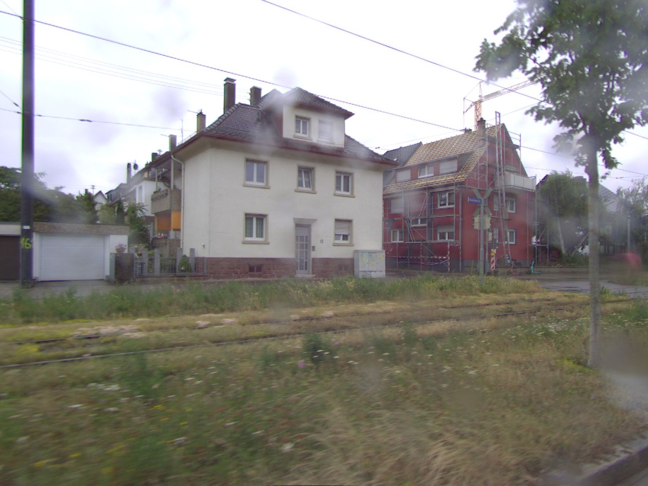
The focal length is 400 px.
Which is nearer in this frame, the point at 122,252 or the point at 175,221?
the point at 122,252

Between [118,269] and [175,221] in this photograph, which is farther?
[175,221]

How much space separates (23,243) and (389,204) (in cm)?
2921

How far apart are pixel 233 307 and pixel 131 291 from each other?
2.54 metres

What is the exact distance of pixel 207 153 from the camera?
19.5 m

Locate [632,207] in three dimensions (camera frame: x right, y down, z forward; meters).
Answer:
(32.95, -3.70, 43.59)

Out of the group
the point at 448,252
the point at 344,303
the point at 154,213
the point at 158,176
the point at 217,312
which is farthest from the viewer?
the point at 448,252

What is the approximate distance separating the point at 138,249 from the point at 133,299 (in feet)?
44.9

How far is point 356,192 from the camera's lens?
24.0 meters

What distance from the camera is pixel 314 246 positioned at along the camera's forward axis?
2260 centimetres

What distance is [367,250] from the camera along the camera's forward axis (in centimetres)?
2382

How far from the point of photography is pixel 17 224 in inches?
722

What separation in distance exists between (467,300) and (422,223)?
2263 centimetres

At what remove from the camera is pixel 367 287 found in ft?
43.8

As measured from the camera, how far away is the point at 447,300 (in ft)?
41.5

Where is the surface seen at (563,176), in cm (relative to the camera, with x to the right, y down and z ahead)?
(2151, -577, 3653)

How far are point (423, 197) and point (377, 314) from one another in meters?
26.7

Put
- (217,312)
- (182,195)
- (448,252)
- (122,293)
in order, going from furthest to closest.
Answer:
(448,252) > (182,195) > (122,293) > (217,312)

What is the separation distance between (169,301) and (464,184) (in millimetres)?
25686

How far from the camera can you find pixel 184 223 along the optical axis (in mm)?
22175

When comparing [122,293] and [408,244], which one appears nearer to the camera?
[122,293]

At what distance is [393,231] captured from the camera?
3827 cm

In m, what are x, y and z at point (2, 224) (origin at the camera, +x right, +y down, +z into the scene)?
(-14.84, -0.80, 18.03)
